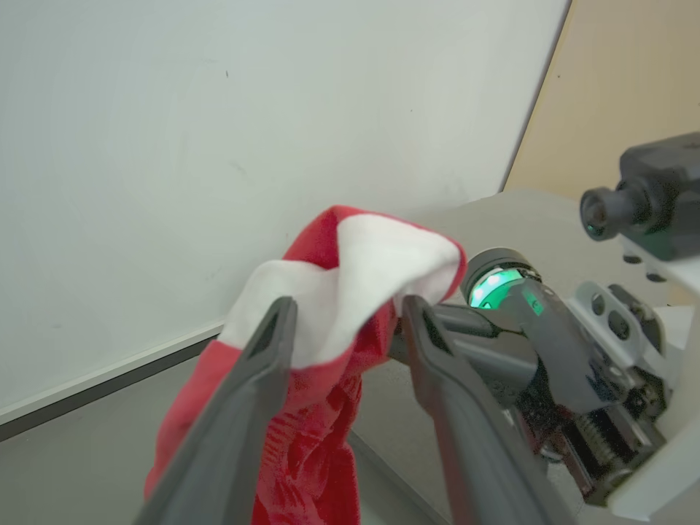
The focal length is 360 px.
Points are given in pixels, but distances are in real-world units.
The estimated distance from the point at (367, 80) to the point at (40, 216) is 70.9 cm.
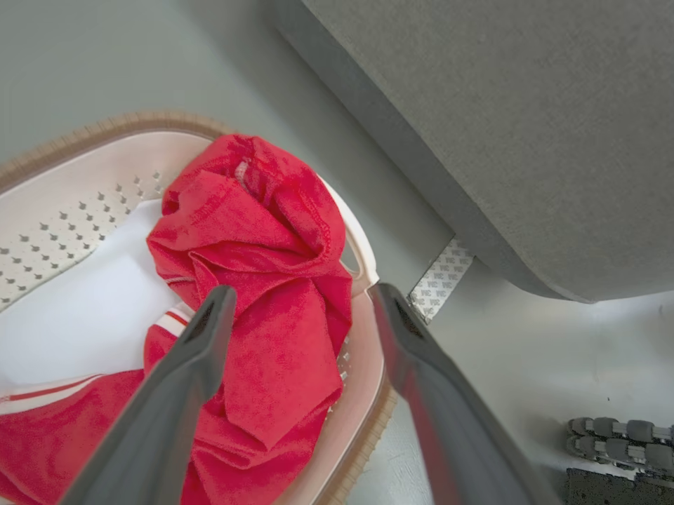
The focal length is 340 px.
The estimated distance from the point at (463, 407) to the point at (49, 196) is 24.4 cm.
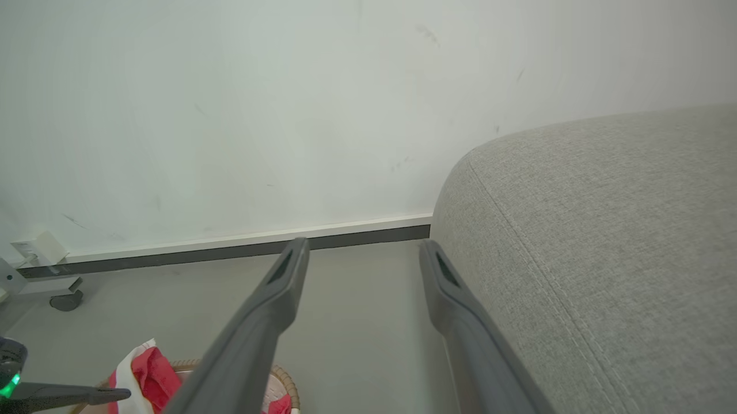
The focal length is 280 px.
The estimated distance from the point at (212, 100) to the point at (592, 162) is 58.9 cm.
